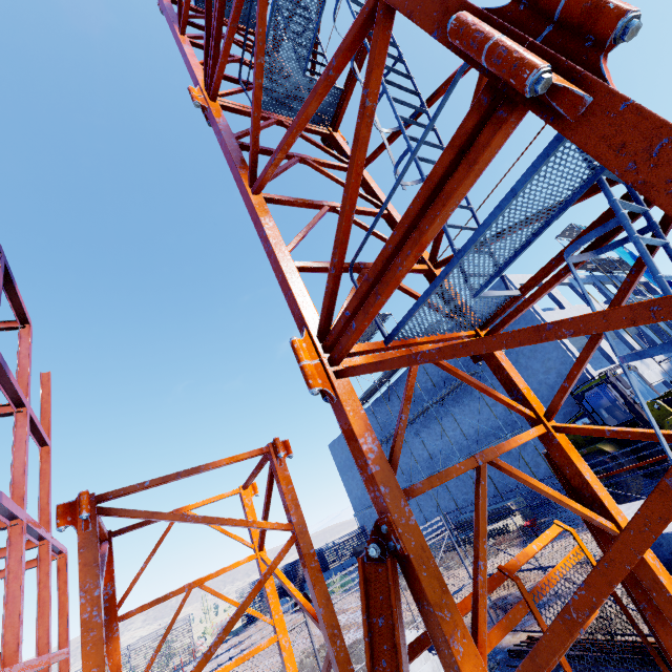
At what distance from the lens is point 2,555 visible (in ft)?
42.5

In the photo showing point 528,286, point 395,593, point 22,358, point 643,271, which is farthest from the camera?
point 22,358

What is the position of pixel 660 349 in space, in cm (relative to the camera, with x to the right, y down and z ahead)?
(221, 9, 229)

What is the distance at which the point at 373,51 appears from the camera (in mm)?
2145

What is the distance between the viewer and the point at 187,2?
19.2 feet

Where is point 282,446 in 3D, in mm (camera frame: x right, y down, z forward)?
(-826, 1726, 5234)

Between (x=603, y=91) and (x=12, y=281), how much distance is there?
1761 cm

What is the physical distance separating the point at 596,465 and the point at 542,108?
53.5ft

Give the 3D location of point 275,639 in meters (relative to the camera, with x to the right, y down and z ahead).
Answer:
(-1.01, 5.06, 5.59)

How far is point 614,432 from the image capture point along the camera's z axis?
3195 millimetres

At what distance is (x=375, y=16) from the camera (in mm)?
2178

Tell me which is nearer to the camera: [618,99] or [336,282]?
[618,99]

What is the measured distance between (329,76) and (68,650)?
23.0 metres

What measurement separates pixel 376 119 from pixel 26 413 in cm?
1555

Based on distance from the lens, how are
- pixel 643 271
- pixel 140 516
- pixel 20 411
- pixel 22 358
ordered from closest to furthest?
1. pixel 643 271
2. pixel 140 516
3. pixel 20 411
4. pixel 22 358

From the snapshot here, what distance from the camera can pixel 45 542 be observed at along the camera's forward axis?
44.8 ft

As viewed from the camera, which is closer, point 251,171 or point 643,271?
point 643,271

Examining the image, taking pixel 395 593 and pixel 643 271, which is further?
pixel 643 271

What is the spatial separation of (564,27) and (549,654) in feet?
8.82

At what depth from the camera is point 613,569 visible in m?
1.32

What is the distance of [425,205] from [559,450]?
318 centimetres

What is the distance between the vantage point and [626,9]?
1.14m

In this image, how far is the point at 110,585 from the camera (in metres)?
5.19
